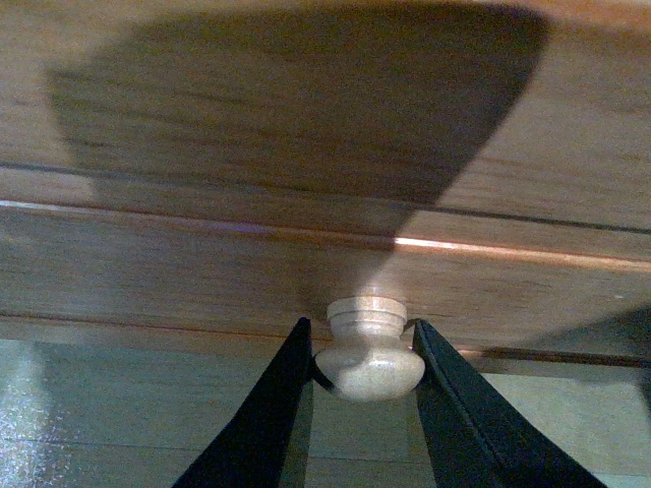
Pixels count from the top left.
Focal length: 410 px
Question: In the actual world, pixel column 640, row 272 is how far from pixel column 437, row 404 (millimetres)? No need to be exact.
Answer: 45 millimetres

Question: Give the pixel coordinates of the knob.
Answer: column 367, row 352

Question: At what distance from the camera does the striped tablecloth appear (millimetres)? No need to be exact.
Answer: The camera can't see the striped tablecloth from here.

